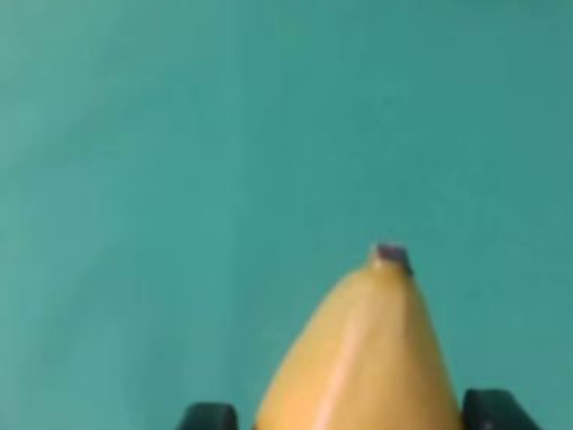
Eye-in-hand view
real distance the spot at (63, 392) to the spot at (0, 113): 10 centimetres
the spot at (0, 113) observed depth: 32 centimetres
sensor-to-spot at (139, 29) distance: 29 centimetres
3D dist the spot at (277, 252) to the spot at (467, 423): 17 centimetres
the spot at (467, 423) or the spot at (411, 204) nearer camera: the spot at (467, 423)
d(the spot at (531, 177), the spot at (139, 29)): 13 centimetres
